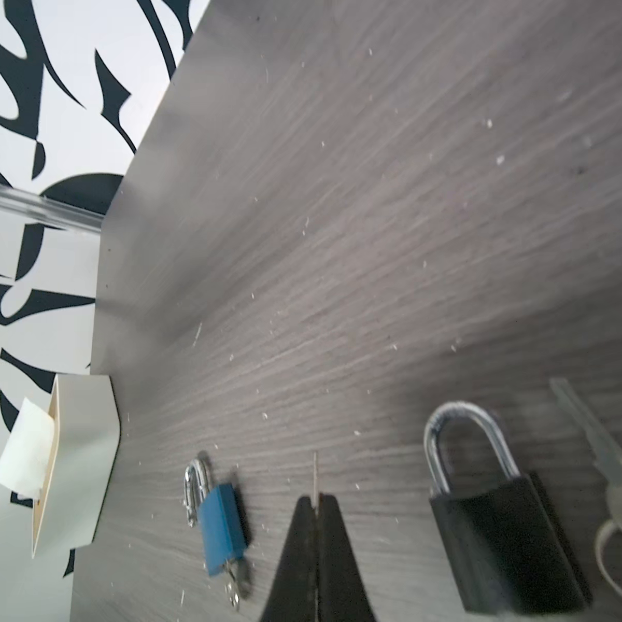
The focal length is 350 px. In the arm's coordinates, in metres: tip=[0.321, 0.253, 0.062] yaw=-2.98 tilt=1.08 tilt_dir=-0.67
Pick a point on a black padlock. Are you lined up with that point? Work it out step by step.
Black padlock: pixel (498, 542)
Going straight down, the gripper lands at: (416, 488)
Gap right in the image ≈ 0.033 m
Gap up in the image ≈ -0.005 m
Image right, in the arm's axes = (cos(yaw), sin(yaw)) = (cos(-2.98), sin(-2.98)) = (-0.987, -0.161)
Image up, in the arm's axes = (-sin(yaw), cos(yaw)) = (0.161, -0.987)
Move = gap right × image right + gap up × image up = 0.033 × (-0.987, -0.161) + (-0.005) × (0.161, -0.987) = (-0.033, 0.000) m
Goal = tip + move = (0.321, 0.253) + (-0.033, 0.000) = (0.288, 0.253) m
Length of the move = √((-0.033)² + 0.000²) = 0.033 m
Lined up (within 0.02 m)? 0.033 ≥ 0.02, so no
